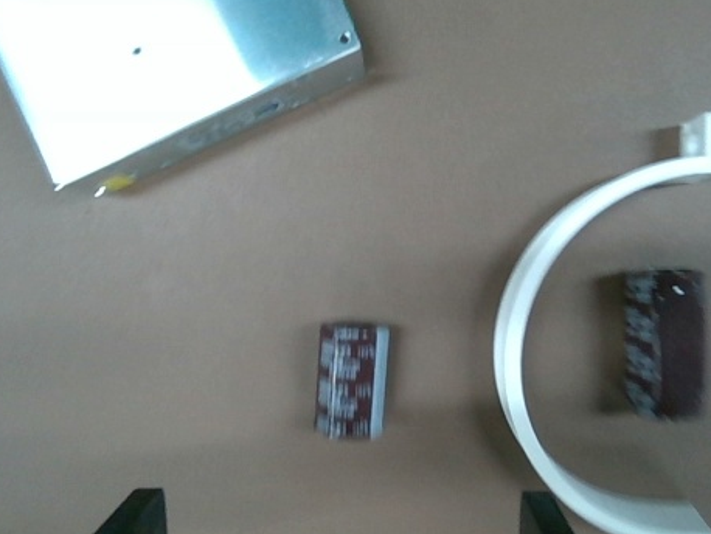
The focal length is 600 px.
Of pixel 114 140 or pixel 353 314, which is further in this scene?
pixel 353 314

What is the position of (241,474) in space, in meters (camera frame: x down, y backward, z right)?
(0.097, -0.279, -0.053)

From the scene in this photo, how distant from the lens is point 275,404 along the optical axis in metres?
0.28

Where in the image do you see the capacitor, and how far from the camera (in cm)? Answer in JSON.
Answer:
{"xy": [353, 382], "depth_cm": 25.0}

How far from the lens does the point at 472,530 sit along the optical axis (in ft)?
0.90

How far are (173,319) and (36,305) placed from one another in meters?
0.06

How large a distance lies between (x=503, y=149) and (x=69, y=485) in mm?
254

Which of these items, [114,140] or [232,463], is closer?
[114,140]

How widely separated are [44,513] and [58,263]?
0.12 meters

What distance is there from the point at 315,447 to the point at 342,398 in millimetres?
41

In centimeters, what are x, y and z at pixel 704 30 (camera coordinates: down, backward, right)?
(-10.3, -25.8, 15.1)

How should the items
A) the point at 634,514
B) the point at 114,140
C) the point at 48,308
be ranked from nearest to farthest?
the point at 114,140, the point at 634,514, the point at 48,308

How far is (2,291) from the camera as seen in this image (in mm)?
281

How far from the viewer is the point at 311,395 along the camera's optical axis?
10.84 inches

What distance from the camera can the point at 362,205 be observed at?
0.27 meters

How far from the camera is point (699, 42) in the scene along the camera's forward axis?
25.8cm

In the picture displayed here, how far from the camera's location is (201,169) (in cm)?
27.3

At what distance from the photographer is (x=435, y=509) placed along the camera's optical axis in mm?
274
